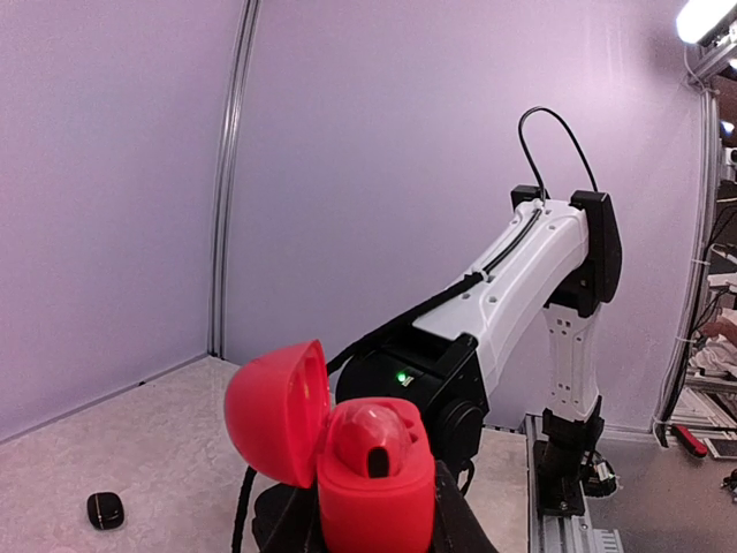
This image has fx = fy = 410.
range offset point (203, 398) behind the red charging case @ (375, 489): 628mm
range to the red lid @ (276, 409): 67mm
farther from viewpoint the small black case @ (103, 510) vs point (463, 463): the small black case @ (103, 510)
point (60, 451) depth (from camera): 432mm
